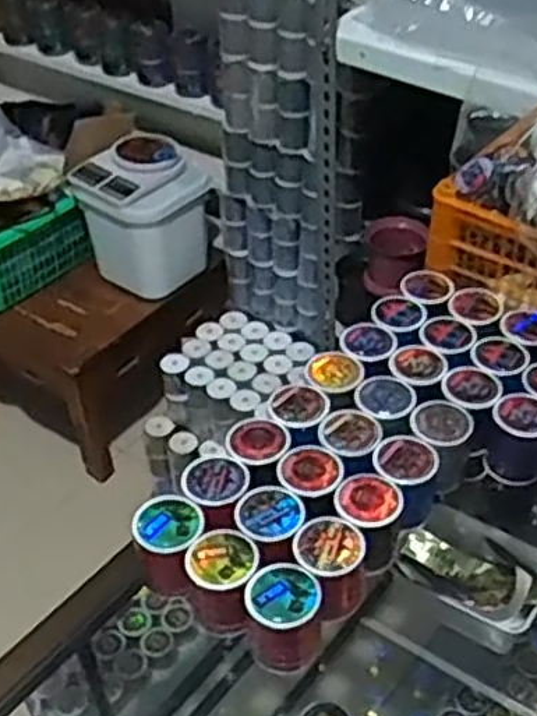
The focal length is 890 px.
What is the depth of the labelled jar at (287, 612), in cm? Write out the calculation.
Edge pixels: (282, 563), (282, 674)
True size ≈ 8.3 cm
Size in pixels = 674 - 563 = 111 px
Distance = focal length · true size / size in pixels = 890 · 8.3 / 111 = 66.5 cm
